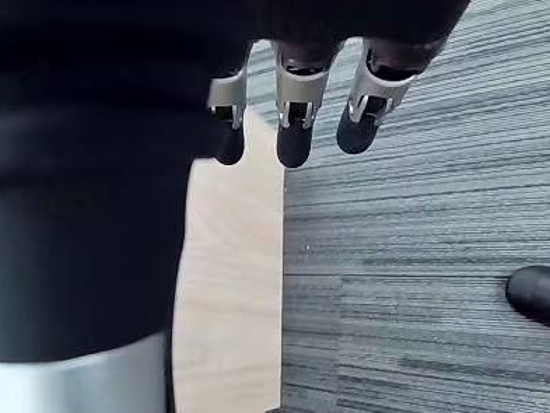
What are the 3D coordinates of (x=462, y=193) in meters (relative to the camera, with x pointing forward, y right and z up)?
(0.610, 0.253, 0.014)

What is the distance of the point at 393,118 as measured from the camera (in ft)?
2.255

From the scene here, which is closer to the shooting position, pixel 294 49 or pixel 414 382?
pixel 294 49

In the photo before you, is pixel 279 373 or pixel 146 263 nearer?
pixel 146 263

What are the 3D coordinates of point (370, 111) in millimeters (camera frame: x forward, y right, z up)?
(159, 33, 33)

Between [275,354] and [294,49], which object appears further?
[275,354]

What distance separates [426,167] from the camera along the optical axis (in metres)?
0.643

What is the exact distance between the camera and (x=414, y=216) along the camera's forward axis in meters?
0.632

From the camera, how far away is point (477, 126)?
0.626m

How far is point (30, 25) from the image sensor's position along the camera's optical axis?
1.72 inches

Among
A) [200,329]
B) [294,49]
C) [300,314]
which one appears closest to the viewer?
[294,49]

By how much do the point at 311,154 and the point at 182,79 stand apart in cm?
69.0

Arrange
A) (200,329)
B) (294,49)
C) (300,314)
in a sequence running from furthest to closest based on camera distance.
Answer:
(300,314), (200,329), (294,49)

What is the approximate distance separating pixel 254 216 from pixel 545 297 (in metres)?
0.368

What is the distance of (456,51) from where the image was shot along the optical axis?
26.20 inches

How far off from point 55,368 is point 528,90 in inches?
26.91

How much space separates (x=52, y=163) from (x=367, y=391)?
0.632 metres

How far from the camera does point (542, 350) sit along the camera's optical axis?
1.711 ft

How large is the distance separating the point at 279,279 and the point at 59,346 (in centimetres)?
62.7

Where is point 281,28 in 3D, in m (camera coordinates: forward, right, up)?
(0.081, 0.001, 0.032)

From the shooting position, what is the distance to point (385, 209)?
0.655 m

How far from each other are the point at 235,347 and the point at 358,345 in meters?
0.190

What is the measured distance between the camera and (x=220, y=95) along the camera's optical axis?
0.462ft
